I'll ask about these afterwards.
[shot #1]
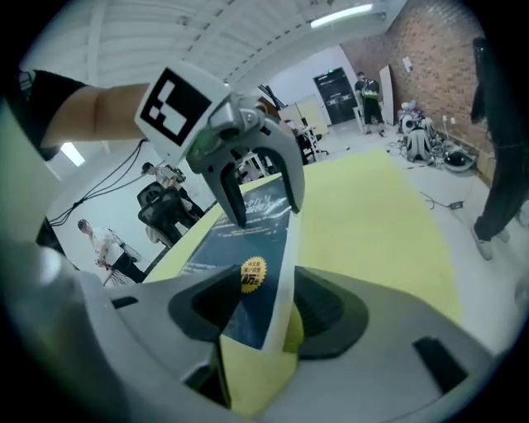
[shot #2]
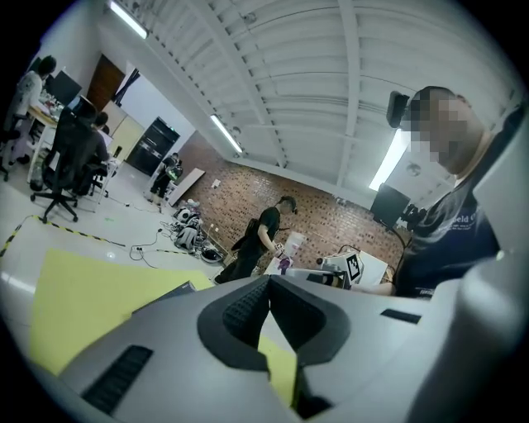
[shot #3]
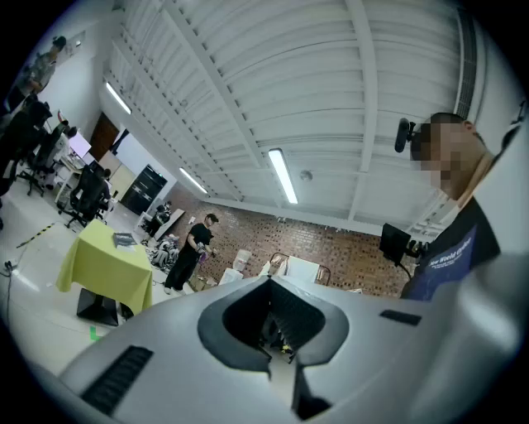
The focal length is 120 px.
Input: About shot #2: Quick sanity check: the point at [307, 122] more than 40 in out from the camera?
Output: Yes.
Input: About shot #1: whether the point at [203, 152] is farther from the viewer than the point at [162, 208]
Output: No.
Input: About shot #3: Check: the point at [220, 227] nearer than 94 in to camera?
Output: No.
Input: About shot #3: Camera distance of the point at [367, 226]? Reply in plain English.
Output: Estimated at 89.0 in.
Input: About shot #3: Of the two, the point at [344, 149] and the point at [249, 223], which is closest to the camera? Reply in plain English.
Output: Going with the point at [344, 149].
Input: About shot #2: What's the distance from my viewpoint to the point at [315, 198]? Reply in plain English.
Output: The depth is 106.1 in.
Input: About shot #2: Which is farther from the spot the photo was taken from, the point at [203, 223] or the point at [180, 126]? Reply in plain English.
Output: It would be the point at [180, 126].
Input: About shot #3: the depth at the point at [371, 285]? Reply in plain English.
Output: Roughly 65.6 in from the viewpoint.
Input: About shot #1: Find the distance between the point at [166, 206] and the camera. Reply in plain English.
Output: Roughly 46.4 in from the viewpoint.
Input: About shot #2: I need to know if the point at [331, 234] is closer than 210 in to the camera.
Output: Yes.
